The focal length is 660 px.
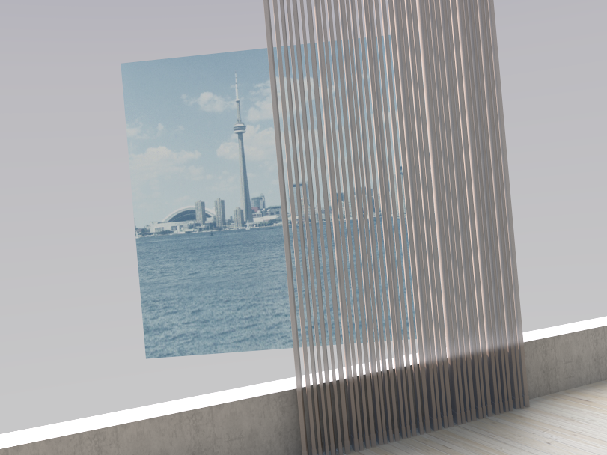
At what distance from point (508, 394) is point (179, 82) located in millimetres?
31675

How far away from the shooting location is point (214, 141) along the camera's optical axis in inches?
1284

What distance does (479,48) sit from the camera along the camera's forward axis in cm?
287

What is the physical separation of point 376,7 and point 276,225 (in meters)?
29.8

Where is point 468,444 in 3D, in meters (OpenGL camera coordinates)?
(0.62, -0.82, -2.50)

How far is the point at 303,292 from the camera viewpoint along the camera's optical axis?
32316 millimetres

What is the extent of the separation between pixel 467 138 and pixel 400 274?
66cm

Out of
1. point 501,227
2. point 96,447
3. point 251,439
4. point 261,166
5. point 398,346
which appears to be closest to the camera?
point 96,447

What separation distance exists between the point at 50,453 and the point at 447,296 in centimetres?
159

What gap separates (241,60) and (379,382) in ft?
103

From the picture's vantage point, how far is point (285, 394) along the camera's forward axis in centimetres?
250

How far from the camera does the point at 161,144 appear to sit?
108ft

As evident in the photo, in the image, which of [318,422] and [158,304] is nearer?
[318,422]

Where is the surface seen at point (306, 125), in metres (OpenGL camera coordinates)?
(0.01, 0.38, -2.49)

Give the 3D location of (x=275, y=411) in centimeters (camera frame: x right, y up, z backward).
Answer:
(-11, -68, -248)

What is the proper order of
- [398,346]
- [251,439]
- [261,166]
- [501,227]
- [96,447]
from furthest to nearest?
[261,166] → [501,227] → [398,346] → [251,439] → [96,447]

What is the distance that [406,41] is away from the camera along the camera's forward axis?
8.87ft

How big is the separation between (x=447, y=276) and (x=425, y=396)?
0.49 m

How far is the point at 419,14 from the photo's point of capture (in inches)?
109

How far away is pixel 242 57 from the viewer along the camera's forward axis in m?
32.5

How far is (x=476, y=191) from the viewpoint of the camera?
2.84 m

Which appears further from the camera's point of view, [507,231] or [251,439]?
[507,231]
